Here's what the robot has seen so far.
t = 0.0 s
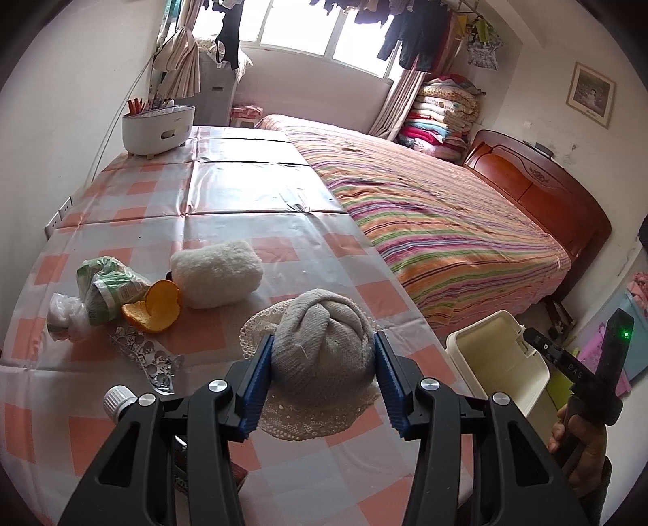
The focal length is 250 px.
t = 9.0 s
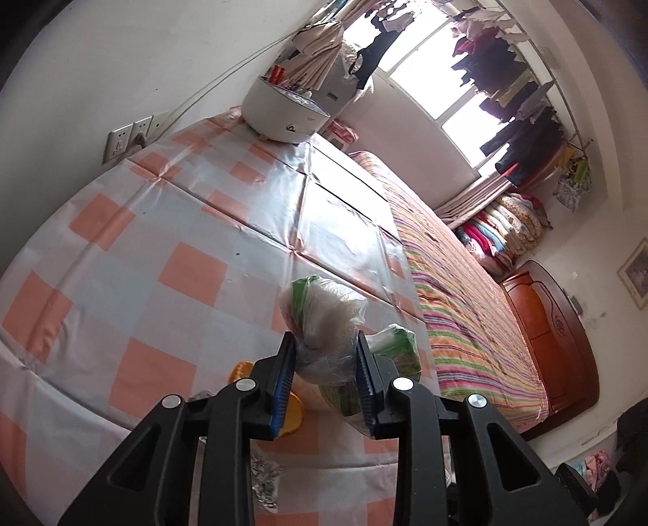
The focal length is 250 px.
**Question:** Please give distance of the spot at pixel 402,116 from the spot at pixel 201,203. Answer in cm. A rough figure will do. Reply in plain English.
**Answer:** About 260 cm, straight-line.

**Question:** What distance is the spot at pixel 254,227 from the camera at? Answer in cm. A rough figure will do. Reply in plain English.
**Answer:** 30 cm, roughly.

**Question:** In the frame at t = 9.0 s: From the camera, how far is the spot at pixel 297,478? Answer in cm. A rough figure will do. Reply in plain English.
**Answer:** That's 15 cm.

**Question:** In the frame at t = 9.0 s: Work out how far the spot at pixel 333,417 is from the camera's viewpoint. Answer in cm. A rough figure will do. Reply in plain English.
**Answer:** Looks like 21 cm.

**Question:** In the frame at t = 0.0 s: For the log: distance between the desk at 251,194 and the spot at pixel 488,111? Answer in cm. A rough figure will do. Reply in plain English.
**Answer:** About 290 cm.

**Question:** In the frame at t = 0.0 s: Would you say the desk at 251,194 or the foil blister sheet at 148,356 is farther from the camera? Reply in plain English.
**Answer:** Looks like the desk.

